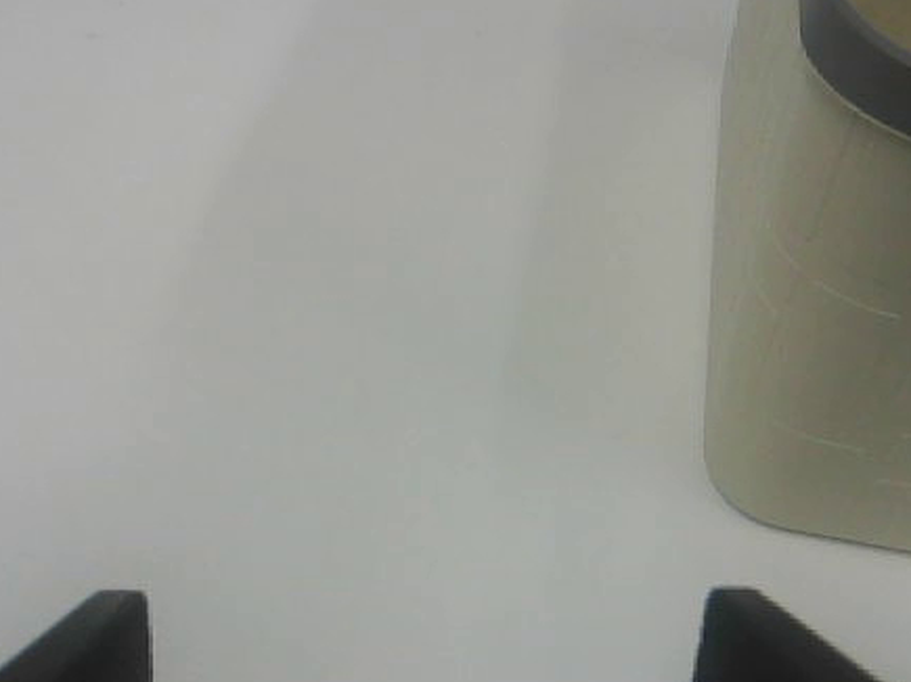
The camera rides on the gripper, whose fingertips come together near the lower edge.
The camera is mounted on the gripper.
Tell me how far the end effector's fingertips are from the beige bin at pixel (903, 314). Use centimetres. Number only.
23.9
